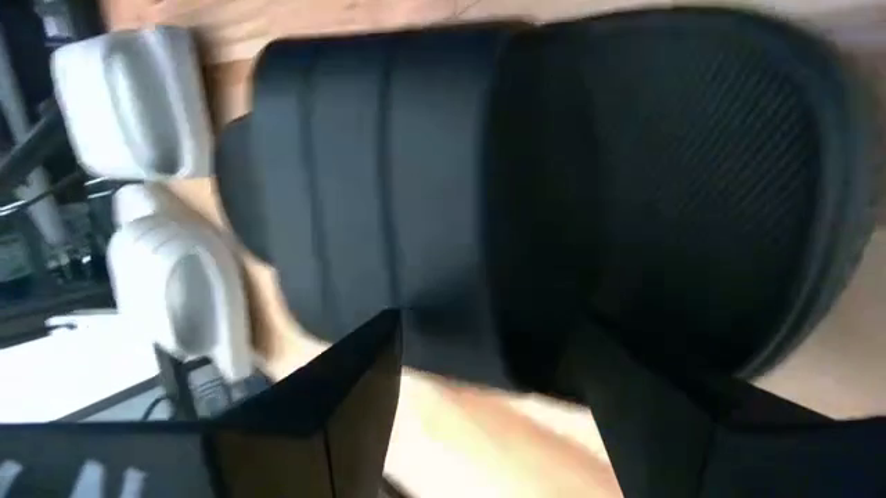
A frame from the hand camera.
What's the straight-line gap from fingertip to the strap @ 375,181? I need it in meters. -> 0.044
